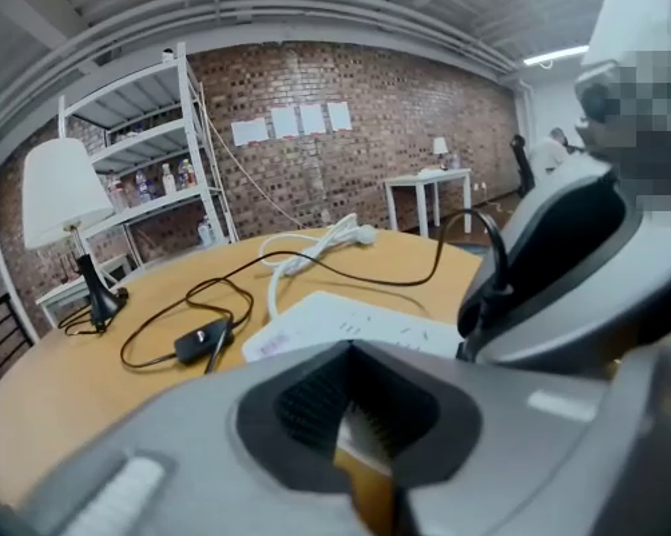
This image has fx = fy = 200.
1. How far into the scene is the power strip seen at (348,321), counting from the camera?
14.1 cm
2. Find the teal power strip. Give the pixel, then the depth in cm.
not in this picture
3. In terms of depth, which comes first from the camera: the spot at (389,249) or the spot at (191,329)?
the spot at (191,329)
4. Give me the direct distance from the spot at (230,158) to the spot at (452,273).
174.1 cm
